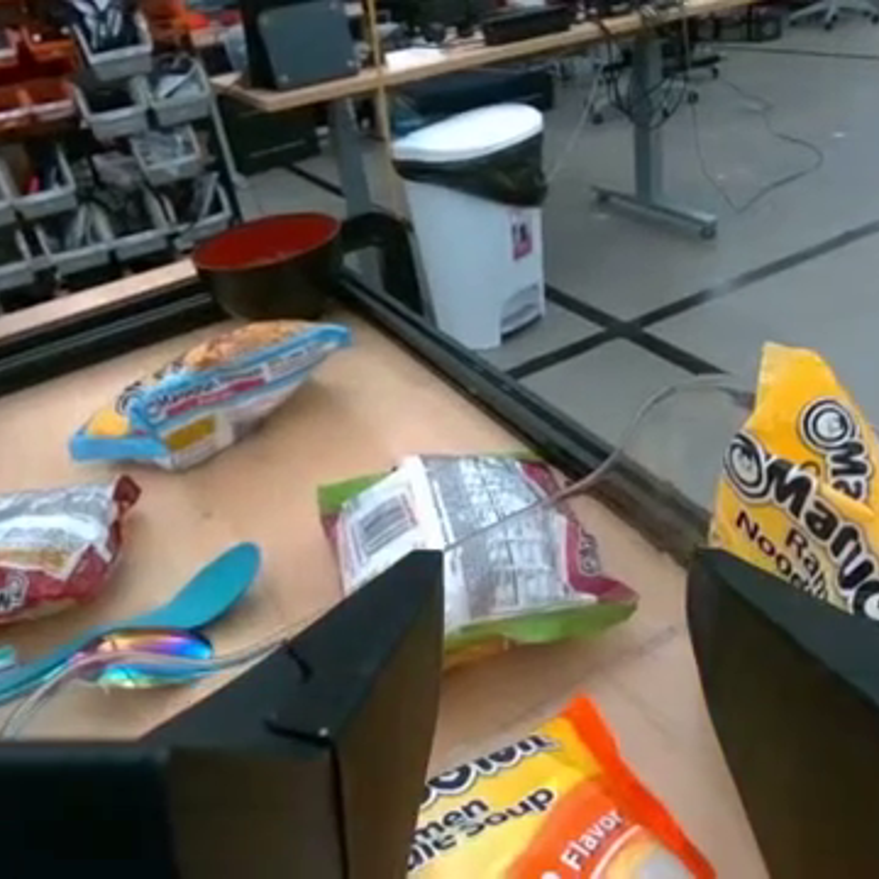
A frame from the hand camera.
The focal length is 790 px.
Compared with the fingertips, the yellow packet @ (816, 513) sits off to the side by 7.5 cm right.
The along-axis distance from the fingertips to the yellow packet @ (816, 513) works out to 9.0 cm.
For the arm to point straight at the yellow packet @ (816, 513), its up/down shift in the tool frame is 3.3 cm down.
